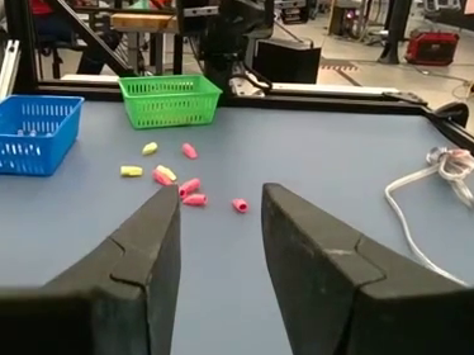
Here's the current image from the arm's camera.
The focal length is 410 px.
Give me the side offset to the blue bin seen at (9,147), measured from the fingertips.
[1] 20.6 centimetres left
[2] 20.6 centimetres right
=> 1
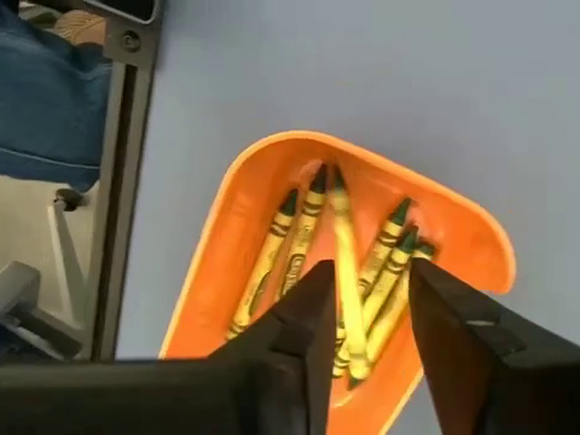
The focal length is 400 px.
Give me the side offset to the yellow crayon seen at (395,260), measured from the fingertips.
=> 1.8 centimetres right
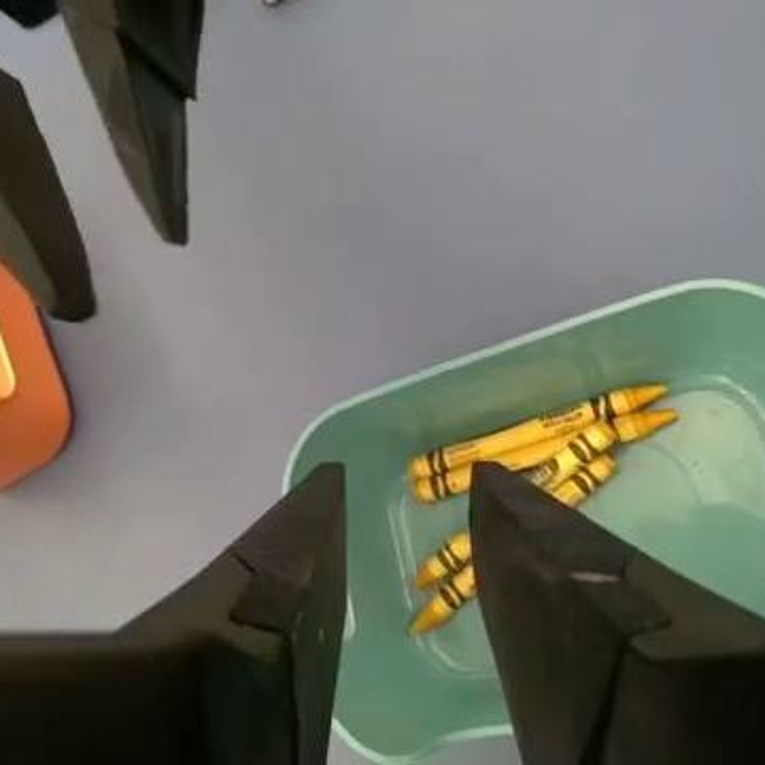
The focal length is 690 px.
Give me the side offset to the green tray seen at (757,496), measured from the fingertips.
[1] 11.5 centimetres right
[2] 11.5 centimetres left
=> 1
